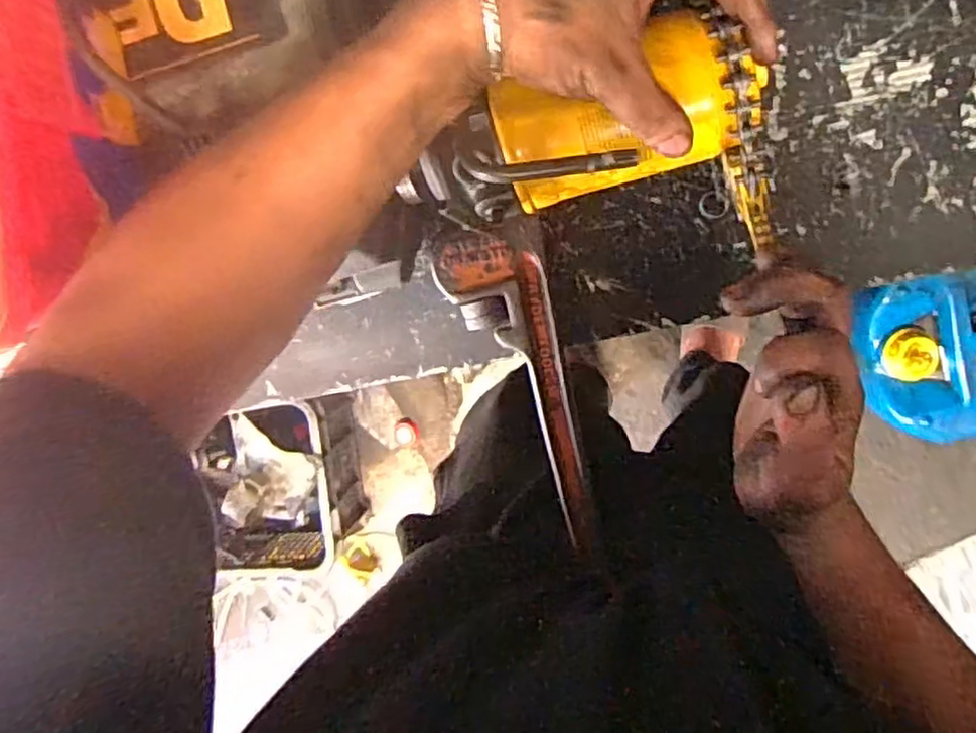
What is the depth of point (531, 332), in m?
0.443
